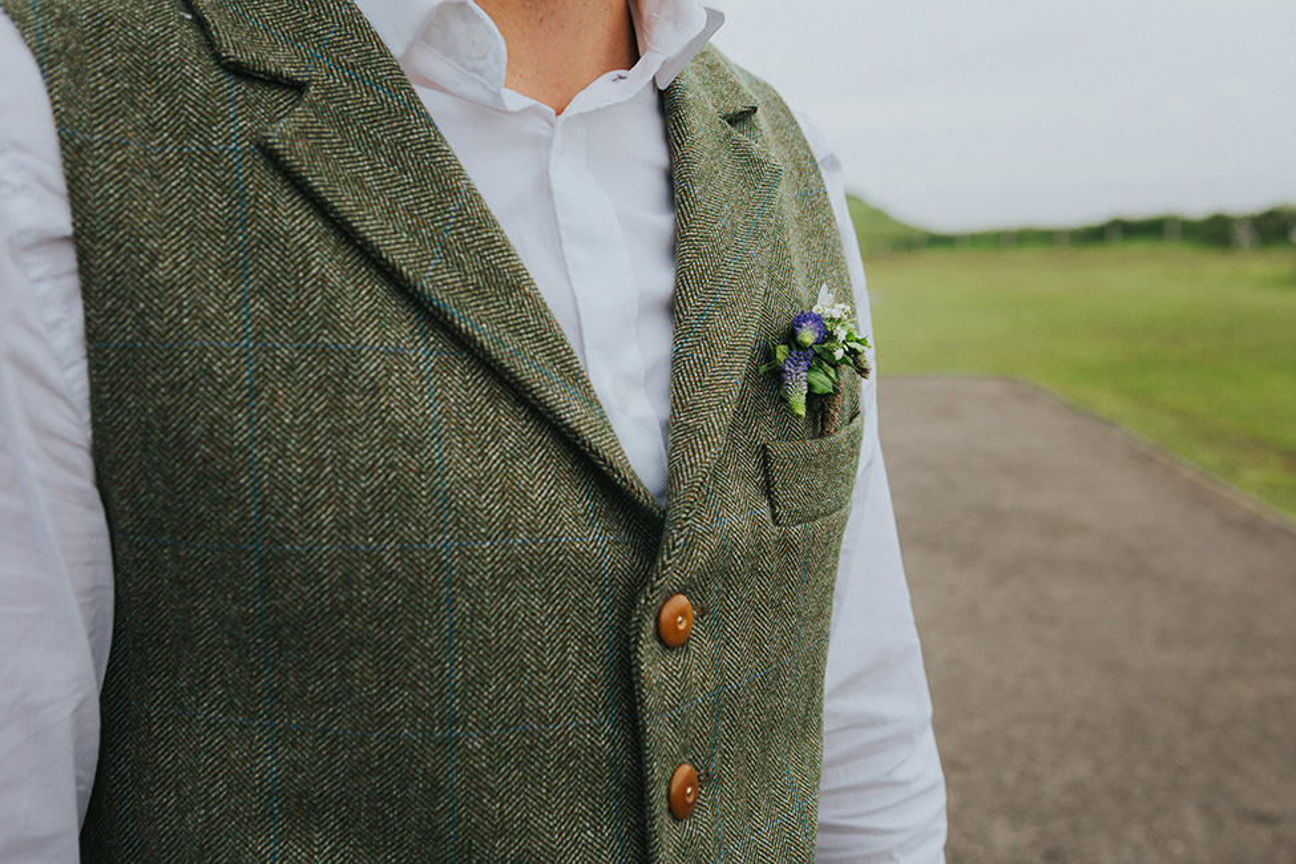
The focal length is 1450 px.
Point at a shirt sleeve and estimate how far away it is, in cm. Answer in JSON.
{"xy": [872, 651], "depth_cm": 77.1}
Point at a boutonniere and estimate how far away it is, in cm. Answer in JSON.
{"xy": [819, 359], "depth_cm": 68.3}
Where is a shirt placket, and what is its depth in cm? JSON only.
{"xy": [605, 298], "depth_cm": 65.2}
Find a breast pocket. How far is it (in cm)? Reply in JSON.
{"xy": [812, 473], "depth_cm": 68.2}
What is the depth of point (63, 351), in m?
0.551
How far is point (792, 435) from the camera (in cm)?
68.4
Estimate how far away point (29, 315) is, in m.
0.537
